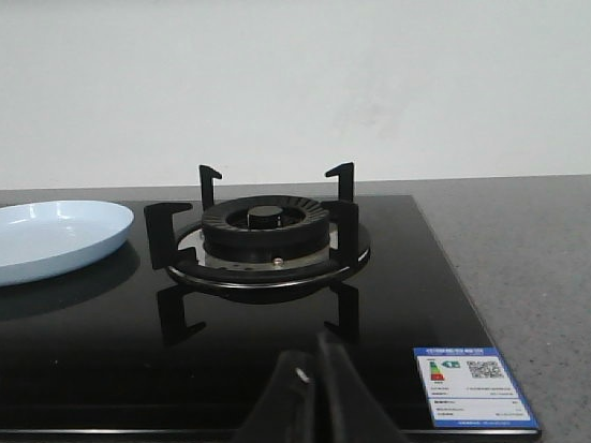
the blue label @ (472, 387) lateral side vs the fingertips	right
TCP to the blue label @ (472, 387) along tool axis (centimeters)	12.5
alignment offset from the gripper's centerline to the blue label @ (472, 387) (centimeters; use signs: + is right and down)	(8.0, 8.8)
